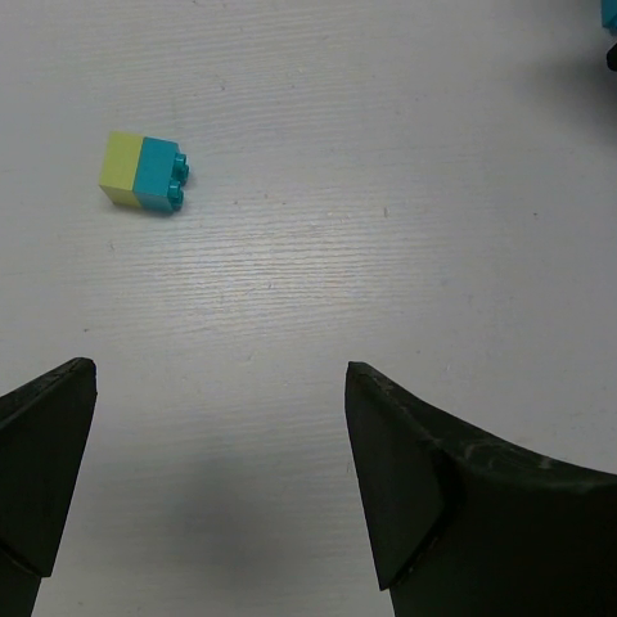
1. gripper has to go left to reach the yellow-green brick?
yes
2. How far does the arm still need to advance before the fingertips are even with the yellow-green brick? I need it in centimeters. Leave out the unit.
16.5
